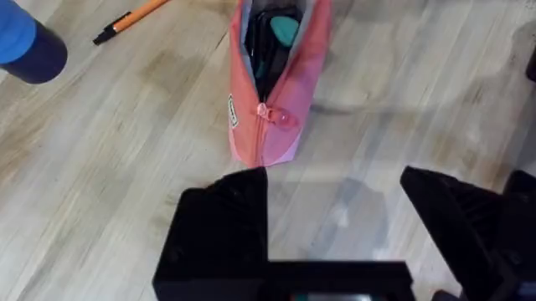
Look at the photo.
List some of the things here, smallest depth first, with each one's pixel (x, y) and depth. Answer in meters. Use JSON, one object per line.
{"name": "pink pencil case", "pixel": [266, 134], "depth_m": 0.308}
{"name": "blue bottle", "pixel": [29, 51], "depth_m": 0.358}
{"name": "teal plastic object", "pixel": [285, 28], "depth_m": 0.377}
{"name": "orange pen", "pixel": [127, 19], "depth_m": 0.413}

